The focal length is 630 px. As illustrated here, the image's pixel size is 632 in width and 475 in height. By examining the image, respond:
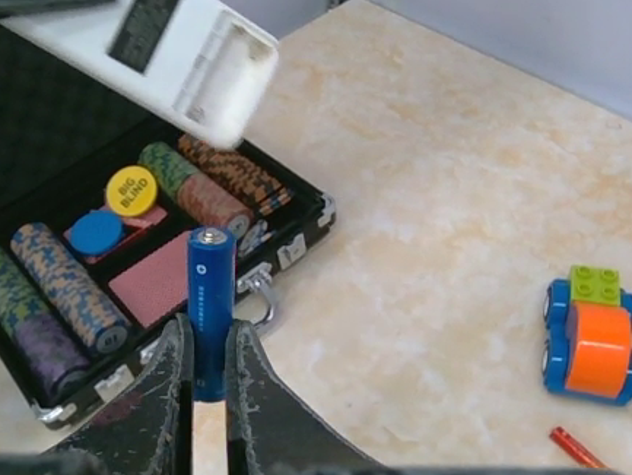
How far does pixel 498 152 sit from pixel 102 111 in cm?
39.0

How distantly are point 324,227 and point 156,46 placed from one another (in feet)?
1.060

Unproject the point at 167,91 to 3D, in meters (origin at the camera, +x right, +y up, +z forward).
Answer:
(-0.063, 0.061, 0.260)

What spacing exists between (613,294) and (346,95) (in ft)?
1.168

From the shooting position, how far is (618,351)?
1.418 feet

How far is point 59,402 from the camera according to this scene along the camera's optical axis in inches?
17.31

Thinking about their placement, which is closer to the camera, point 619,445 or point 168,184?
point 619,445

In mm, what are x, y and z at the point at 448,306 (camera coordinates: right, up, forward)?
(104, -55, 525)

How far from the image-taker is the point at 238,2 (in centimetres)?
79.4

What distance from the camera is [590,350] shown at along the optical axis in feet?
1.431

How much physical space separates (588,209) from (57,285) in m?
0.462

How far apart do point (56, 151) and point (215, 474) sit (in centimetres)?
34.7

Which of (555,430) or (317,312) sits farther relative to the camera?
(317,312)

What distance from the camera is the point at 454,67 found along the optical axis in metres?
0.732

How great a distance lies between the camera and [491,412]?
1.520 feet

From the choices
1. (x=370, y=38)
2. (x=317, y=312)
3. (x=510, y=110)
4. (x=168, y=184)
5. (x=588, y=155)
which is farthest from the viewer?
(x=370, y=38)

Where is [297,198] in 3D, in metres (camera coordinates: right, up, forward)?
(-0.019, 0.035, 0.567)

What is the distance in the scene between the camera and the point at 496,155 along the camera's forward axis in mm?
636

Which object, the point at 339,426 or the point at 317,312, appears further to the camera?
the point at 317,312

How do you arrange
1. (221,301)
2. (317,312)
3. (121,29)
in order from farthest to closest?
1. (317,312)
2. (121,29)
3. (221,301)

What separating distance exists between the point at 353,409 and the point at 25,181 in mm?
374

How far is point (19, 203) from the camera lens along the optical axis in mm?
577

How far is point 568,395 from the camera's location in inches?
18.42
